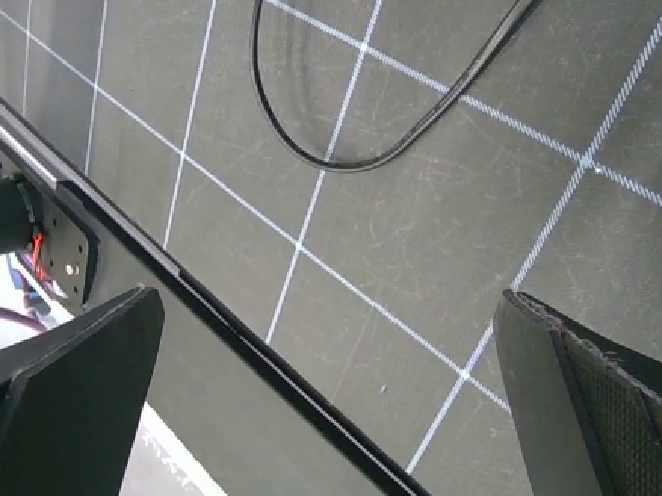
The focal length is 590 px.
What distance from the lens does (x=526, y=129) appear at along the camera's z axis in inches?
8.83

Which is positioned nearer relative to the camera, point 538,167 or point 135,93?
point 538,167

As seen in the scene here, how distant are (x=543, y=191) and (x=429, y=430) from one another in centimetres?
13.0

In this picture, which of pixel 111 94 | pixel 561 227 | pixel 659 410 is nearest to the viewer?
pixel 659 410

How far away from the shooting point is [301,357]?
0.335 meters

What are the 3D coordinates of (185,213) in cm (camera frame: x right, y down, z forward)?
(-9.3, -2.2, 37.8)

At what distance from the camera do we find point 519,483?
26.1 centimetres

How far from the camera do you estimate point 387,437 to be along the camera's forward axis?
0.306m

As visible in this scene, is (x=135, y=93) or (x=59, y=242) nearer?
(x=135, y=93)

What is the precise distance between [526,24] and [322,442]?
0.785 ft

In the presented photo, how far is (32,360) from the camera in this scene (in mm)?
90

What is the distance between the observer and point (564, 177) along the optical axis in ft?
0.719

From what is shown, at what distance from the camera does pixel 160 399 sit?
43.9 cm

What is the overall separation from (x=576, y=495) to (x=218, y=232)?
0.943 ft

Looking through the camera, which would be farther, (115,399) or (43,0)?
(43,0)

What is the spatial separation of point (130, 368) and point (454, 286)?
169 mm

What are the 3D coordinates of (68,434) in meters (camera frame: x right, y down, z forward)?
(-0.043, 0.030, 0.097)

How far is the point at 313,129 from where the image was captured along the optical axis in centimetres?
29.3

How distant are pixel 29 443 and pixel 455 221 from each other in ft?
0.648

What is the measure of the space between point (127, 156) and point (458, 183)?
0.253 m

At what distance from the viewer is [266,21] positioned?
0.297 meters

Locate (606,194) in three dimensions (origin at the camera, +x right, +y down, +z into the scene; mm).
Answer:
(99, -19, 211)

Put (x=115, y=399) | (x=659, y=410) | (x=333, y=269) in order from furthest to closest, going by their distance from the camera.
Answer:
(x=333, y=269), (x=115, y=399), (x=659, y=410)
